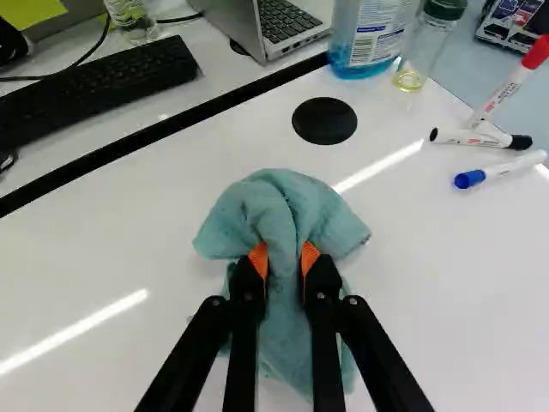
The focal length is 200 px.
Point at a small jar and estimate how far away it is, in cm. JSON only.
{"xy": [437, 21], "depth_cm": 22.1}
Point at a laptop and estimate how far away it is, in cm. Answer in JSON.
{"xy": [269, 29], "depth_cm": 33.9}
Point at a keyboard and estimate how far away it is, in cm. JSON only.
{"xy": [73, 94], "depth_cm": 27.9}
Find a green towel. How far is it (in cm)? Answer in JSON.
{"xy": [283, 208], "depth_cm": 14.1}
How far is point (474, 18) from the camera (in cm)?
174.5
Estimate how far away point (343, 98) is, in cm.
30.0
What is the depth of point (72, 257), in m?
0.22
